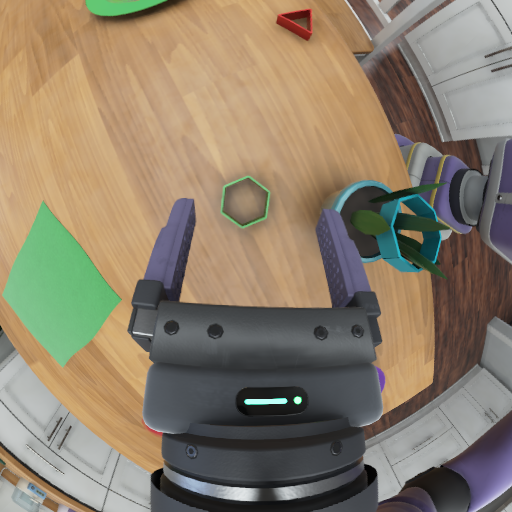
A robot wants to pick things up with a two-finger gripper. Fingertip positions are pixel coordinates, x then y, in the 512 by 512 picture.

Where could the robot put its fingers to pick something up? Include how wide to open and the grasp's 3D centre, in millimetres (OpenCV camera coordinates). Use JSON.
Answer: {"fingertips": [[268, 17], [318, 33]], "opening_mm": 70, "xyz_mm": [50, -309, 207]}

